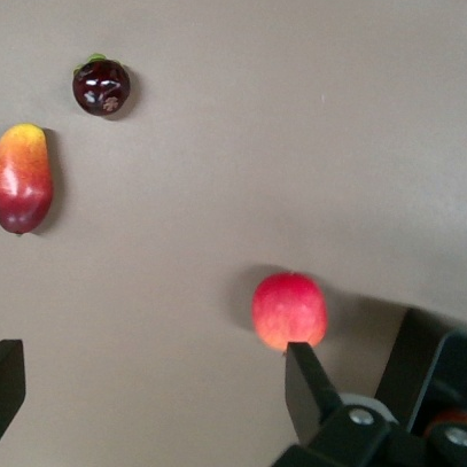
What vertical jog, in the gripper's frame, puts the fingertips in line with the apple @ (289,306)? Down 6.4 cm
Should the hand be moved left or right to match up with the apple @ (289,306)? Right
